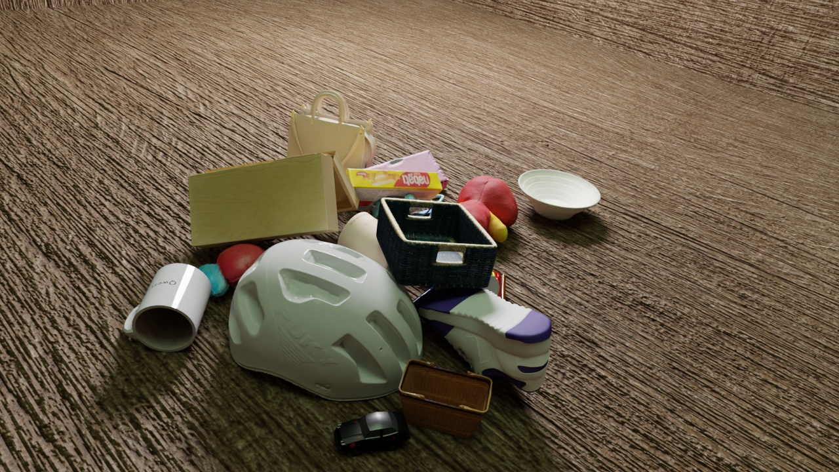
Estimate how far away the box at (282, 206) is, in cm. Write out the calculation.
Endpoints: (189, 209), (353, 188)
Physical span ≈ 28.1 cm
Apparent span = √((353 - 189)² + (209 - 188)²) = 165 px
Focal length ≈ 600 px
Distance from the camera = focal length × physical span / apparent span = 600 × 28.1 / 165 = 102.2 cm
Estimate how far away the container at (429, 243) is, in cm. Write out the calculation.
Endpoints: (378, 243), (496, 243)
Physical span ≈ 18.2 cm
Apparent span = 496 - 378 = 118 px
Distance from the camera = focal length × physical span / apparent span = 600 × 18.2 / 118 = 92.5 cm
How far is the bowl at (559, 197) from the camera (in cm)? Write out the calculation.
Endpoints: (517, 182), (600, 199)
Physical span ≈ 18.3 cm
Apparent span = √((600 - 517)² + (199 - 182)²) = 85 px
Distance from the camera = focal length × physical span / apparent span = 600 × 18.3 / 85 = 129.2 cm
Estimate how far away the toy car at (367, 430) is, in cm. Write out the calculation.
Endpoints: (334, 437), (408, 427)
Physical span ≈ 9.1 cm
Apparent span = √((408 - 334)² + (437 - 427)²) = 75 px
Distance from the camera = focal length × physical span / apparent span = 600 × 9.1 / 75 = 72.8 cm
